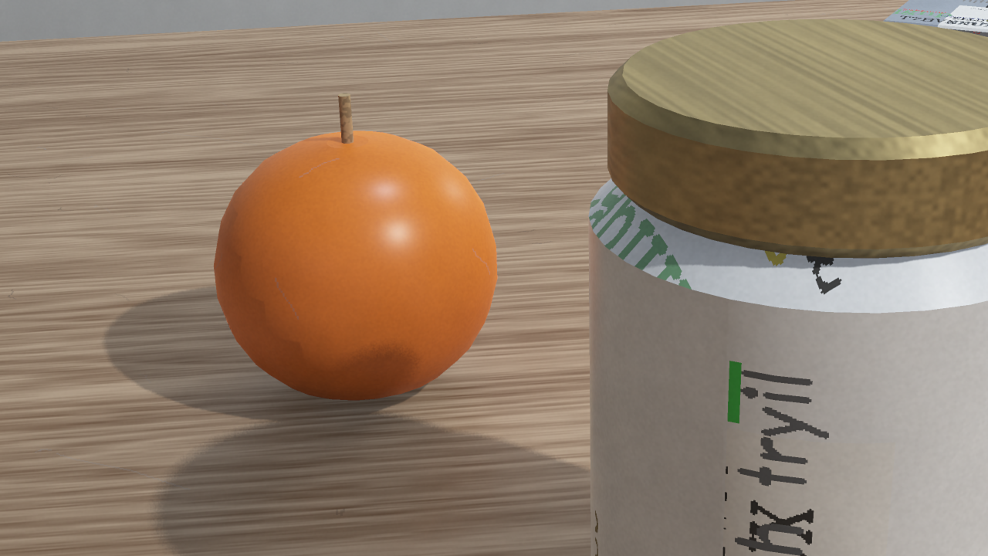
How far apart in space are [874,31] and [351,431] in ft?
0.48

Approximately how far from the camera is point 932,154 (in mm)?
171

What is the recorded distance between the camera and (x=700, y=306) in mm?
183

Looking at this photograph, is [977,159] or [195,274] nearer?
[977,159]

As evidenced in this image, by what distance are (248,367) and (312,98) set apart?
0.21 meters

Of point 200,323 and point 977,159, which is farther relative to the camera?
point 200,323

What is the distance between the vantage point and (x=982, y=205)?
0.574 ft

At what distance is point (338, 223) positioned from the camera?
0.962 feet

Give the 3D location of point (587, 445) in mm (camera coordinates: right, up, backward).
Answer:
(19, -34, -304)

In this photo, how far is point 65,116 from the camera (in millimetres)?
527

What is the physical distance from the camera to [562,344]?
0.35m

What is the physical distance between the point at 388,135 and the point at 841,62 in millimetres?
137

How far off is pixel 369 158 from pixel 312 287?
1.19 inches

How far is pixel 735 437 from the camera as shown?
0.19m

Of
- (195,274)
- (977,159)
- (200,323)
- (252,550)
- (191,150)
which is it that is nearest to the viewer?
(977,159)

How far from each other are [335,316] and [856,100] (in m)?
0.14

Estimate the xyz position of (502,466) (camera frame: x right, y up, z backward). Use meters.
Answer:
(0.002, -0.037, -0.297)

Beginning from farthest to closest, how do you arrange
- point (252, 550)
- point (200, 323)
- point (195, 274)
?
point (195, 274)
point (200, 323)
point (252, 550)

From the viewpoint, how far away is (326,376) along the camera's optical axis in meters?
0.30

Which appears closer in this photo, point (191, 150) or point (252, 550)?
point (252, 550)

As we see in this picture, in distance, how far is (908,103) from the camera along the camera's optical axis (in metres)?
0.18

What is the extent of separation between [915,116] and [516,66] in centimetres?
39.8

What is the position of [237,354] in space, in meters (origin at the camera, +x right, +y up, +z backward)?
(-0.060, -0.018, -0.347)
